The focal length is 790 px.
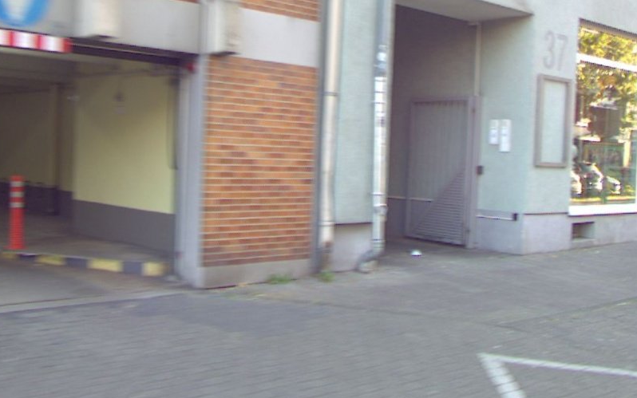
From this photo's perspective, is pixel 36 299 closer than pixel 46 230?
Yes

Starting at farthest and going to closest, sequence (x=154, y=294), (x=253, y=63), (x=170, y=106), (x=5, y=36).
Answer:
1. (x=170, y=106)
2. (x=253, y=63)
3. (x=154, y=294)
4. (x=5, y=36)

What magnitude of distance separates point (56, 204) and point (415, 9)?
6373mm

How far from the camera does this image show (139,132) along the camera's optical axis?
9.03 meters

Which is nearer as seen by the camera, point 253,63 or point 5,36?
point 5,36

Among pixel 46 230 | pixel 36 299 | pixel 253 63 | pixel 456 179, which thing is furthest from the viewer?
pixel 456 179

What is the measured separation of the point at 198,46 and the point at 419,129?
18.7 feet

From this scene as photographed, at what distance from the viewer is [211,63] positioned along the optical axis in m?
7.31

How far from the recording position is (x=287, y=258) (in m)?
8.12

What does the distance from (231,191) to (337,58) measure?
72.3 inches

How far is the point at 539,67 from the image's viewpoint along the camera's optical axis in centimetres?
1110

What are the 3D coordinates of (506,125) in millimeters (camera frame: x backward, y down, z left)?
(-11324, -988, -2583)

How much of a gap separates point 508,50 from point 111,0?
6.62 m

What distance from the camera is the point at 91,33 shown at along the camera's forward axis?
20.5 feet

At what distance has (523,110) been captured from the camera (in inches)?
439

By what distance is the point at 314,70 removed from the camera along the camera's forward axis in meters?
8.24

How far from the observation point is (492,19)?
11450 mm

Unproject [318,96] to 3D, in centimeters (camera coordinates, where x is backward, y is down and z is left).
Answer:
(-831, -103, 1)

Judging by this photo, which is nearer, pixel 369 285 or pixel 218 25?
pixel 218 25

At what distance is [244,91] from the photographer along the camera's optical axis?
299 inches

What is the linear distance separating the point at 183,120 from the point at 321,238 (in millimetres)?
1939

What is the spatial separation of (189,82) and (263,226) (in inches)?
61.1

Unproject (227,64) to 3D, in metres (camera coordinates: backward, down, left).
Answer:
(-7.42, -1.23, 0.86)
